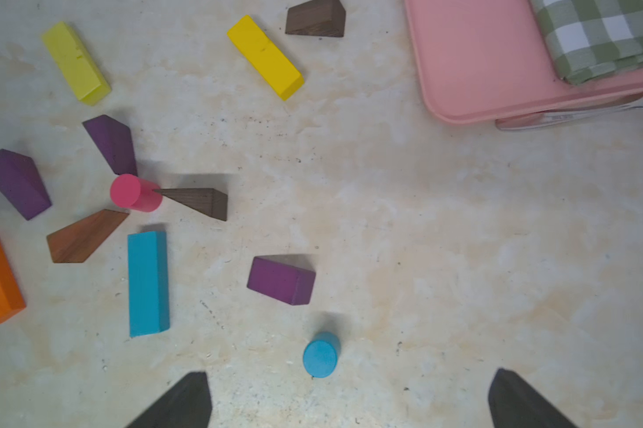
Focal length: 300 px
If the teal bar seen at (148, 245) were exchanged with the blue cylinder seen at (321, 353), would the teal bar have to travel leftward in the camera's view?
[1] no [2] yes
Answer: 1
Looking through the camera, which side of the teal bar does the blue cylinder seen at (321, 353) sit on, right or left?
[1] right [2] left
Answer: 1
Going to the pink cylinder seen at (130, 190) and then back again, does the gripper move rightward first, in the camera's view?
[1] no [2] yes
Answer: 1
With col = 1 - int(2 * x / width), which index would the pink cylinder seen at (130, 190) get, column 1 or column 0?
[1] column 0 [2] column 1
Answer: 2
